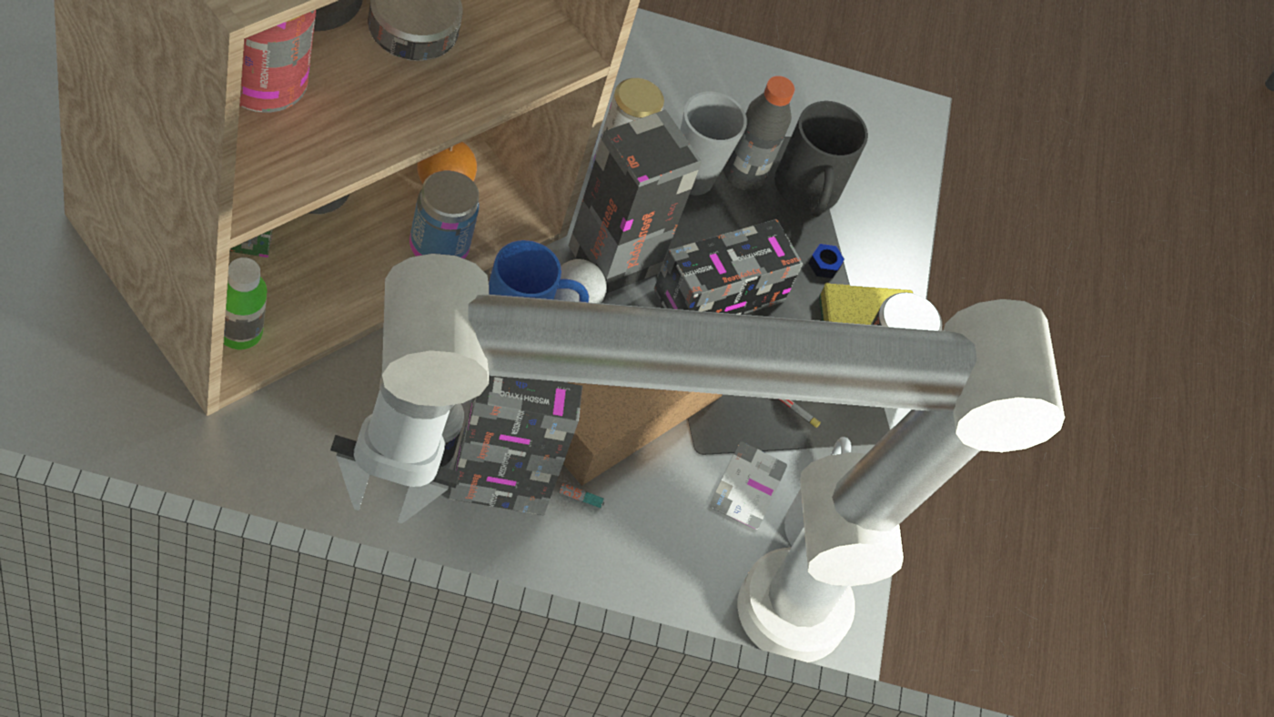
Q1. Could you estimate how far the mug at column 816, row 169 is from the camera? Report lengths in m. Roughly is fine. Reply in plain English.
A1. The camera is separated from the mug at column 816, row 169 by 2.2 meters.

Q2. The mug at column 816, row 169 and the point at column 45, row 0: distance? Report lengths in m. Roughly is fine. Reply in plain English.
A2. The distance separating the mug at column 816, row 169 and the point at column 45, row 0 is roughly 0.9 meters.

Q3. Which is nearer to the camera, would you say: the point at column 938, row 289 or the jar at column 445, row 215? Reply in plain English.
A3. Of the two, the point at column 938, row 289 and the jar at column 445, row 215, the one nearest the camera is the jar at column 445, row 215.

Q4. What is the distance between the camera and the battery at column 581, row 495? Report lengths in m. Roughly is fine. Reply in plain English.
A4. In camera coordinates, the battery at column 581, row 495 has a depth of 2.0 meters.

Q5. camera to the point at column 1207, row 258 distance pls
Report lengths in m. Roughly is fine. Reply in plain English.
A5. The range from the camera to the point at column 1207, row 258 is 3.3 meters.

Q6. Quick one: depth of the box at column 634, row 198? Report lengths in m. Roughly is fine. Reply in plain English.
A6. Along the camera's viewing axis, the box at column 634, row 198 is 2.0 meters out.

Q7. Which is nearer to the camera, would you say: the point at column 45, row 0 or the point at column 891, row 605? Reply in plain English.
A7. Between the point at column 891, row 605 and the point at column 45, row 0, the nearer to the camera turns out to be the point at column 45, row 0.

